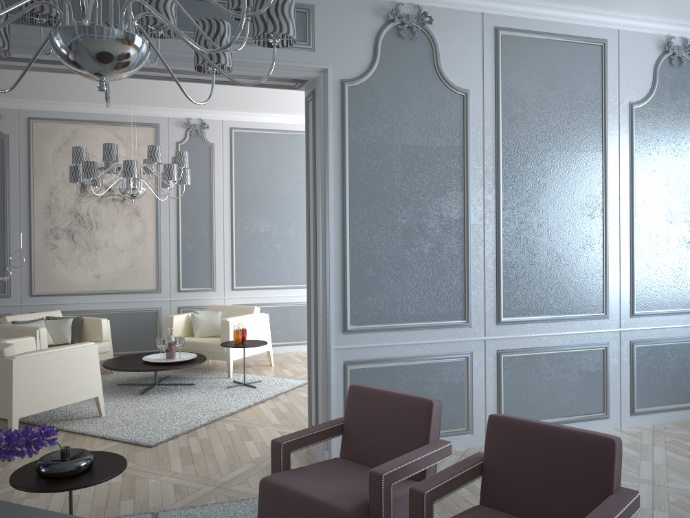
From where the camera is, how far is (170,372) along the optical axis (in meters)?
5.98

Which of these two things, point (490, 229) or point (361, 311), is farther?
point (490, 229)

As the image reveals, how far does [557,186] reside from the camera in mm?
3908

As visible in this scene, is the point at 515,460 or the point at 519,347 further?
the point at 519,347

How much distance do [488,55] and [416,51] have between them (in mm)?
488

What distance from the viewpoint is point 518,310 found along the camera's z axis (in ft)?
12.6

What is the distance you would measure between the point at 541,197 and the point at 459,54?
1.03 metres

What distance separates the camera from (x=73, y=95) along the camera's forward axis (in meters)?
5.97

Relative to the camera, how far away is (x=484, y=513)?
2057 mm

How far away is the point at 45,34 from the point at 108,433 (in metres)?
2.51

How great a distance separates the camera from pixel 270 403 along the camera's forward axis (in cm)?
482

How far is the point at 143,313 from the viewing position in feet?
21.7

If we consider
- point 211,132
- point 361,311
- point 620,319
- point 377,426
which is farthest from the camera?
point 211,132

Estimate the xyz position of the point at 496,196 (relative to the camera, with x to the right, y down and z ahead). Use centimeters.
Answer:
(94, -39, 377)

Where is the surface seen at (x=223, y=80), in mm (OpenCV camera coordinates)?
(-693, -1015, 3443)

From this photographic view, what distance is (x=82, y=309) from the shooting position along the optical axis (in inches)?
252

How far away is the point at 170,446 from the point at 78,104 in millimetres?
4090

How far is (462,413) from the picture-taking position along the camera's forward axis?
372 centimetres

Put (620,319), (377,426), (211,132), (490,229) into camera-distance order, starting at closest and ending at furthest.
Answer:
(377,426) < (490,229) < (620,319) < (211,132)

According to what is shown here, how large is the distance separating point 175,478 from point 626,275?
3099 millimetres

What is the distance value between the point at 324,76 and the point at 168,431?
8.25 feet

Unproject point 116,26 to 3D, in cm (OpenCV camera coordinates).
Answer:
(-70, -71, 186)

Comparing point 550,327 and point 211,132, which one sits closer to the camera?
point 550,327
